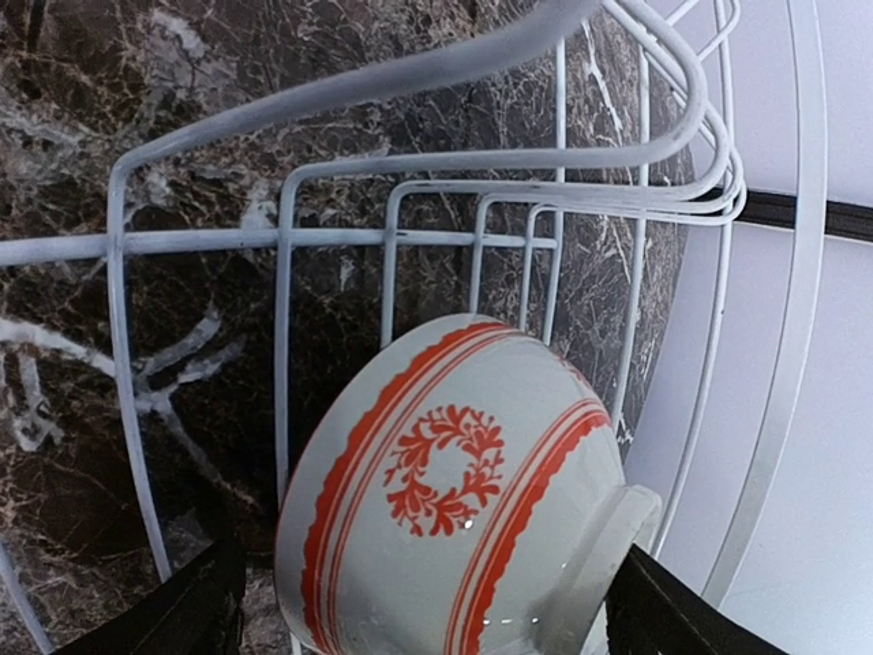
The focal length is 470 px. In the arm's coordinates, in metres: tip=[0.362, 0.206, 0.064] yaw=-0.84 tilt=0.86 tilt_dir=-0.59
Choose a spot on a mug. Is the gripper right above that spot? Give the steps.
Mug: pixel (461, 517)
Spot straight below the gripper: (425, 565)
Gap right in the picture ≈ -0.005 m, ignoring height (the point only appears right of the landing spot because of the viewpoint)
Gap up in the picture ≈ 0.023 m
Picture right, in the arm's axes = (cos(yaw), sin(yaw)) = (cos(-0.84), sin(-0.84)) = (0.667, -0.745)
Picture up, in the arm's axes = (-sin(yaw), cos(yaw)) = (0.745, 0.667)
Move = gap right · picture right + gap up · picture up = -0.005 · (0.667, -0.745) + 0.023 · (0.745, 0.667) = (0.014, 0.019) m
Target = tip + move = (0.362, 0.206) + (0.014, 0.019) = (0.376, 0.225) m
Distance to move = √(0.014² + 0.019²) = 0.024 m
Lined up (within 0.02 m)? 0.024 ≥ 0.02, so no
